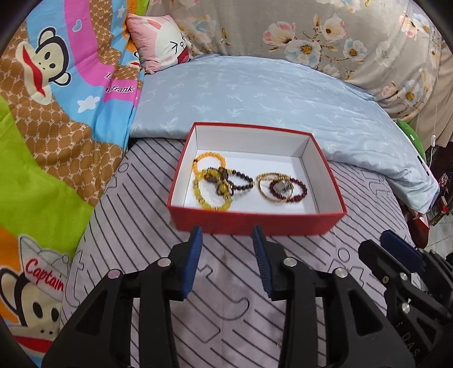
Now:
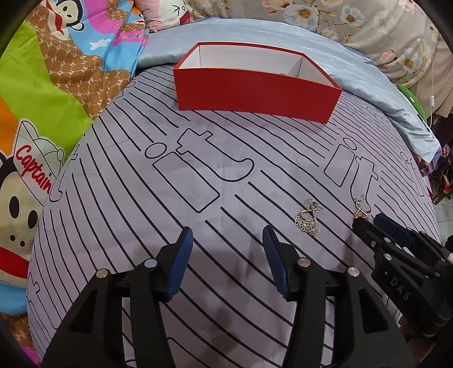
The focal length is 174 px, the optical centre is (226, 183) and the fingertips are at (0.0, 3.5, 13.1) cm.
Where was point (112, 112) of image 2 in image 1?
[108, 216]
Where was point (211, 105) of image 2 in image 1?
[210, 231]
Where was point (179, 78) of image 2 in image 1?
[175, 213]
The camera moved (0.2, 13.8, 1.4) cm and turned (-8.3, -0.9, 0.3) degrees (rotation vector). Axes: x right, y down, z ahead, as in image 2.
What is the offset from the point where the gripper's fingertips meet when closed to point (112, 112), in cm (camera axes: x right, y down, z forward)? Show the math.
In image 1: (108, 216)
Lens distortion: too large to triangulate
Depth ≈ 22.7 cm
Right of the camera ≈ -18.9 cm
Down from the camera ≈ -11.8 cm
From the fingertips = (right, down, depth) - fingertips = (-18.9, -11.8, 22.7) - (0.0, 3.5, 13.1) = (-18.9, -15.3, 9.6) cm
Between the fingers? no
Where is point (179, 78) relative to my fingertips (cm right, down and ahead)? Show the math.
In image 1: (175, 213)
Lens distortion: too large to triangulate
Depth ≈ 18.4 cm
Right of the camera ≈ -5.9 cm
Down from the camera ≈ -13.2 cm
From the fingertips = (right, down, depth) - fingertips = (-5.9, -13.2, 18.4) - (0.0, 3.5, 13.1) = (-5.9, -16.7, 5.3) cm
Between the fingers? no
